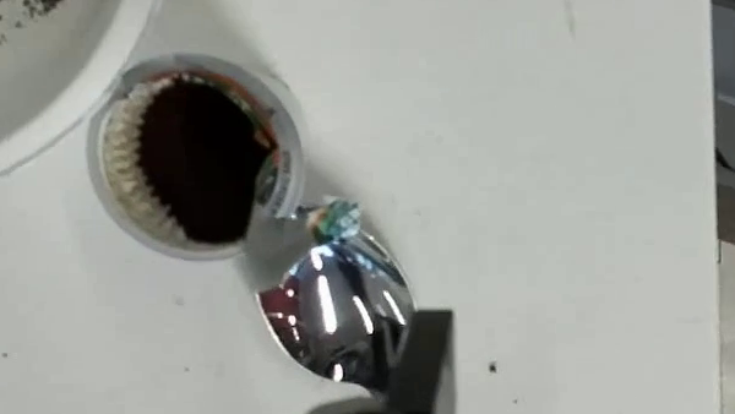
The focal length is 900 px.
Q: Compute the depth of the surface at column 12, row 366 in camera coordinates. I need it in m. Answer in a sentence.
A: The surface at column 12, row 366 sits about 0.302 m away.
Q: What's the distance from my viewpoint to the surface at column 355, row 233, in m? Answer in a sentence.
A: Its depth is about 0.272 m.
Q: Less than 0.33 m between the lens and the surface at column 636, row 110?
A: Yes.
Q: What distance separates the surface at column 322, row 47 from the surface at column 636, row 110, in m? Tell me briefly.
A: Around 0.094 m.
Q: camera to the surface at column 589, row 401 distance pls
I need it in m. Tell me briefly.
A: Close to 0.284 m.
